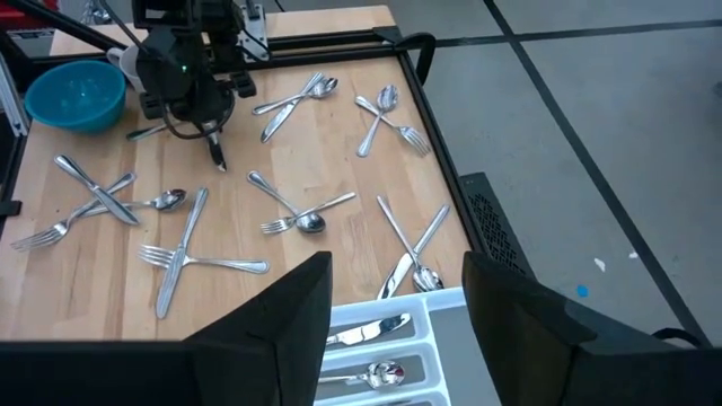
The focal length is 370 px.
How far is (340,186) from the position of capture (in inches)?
25.44

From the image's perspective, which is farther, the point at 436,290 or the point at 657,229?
the point at 657,229

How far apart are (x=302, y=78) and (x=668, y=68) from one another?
2688 millimetres

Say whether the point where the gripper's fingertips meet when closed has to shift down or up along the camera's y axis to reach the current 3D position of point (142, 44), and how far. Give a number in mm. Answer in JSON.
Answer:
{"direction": "up", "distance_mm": 222}

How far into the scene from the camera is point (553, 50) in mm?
2339

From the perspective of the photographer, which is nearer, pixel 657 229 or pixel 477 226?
pixel 477 226

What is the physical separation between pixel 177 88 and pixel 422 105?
449 millimetres

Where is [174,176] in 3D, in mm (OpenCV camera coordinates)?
(-325, -51, 628)

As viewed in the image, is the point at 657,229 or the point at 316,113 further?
the point at 657,229

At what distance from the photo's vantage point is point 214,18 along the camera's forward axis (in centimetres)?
64.1

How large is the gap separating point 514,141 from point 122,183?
1800mm

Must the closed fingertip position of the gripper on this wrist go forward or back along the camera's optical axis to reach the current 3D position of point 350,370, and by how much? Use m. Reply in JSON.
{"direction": "forward", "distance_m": 0.374}

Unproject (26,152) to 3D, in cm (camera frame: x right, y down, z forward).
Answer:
(-58.3, -9.2, 62.8)

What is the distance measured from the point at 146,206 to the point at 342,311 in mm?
369

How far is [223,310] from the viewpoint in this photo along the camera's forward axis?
20.81 inches

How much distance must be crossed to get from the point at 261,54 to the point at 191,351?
83.0 cm

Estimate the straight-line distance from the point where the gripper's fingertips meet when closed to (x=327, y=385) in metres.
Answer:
0.43

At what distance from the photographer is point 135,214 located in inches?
23.16

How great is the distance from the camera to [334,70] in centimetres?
78.8

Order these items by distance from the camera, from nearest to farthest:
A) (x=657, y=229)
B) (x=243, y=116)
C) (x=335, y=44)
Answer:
(x=243, y=116)
(x=335, y=44)
(x=657, y=229)

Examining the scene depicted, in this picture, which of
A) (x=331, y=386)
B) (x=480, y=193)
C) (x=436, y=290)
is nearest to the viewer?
(x=331, y=386)

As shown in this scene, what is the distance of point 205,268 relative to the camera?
1.823 ft

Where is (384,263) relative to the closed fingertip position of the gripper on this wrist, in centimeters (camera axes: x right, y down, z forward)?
(2.3, 7.3, 47.5)

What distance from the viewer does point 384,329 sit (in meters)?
0.51

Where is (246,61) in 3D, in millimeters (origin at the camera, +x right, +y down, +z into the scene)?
(-244, -303, 765)

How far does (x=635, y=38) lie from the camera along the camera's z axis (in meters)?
2.47

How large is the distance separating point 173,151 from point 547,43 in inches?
98.44
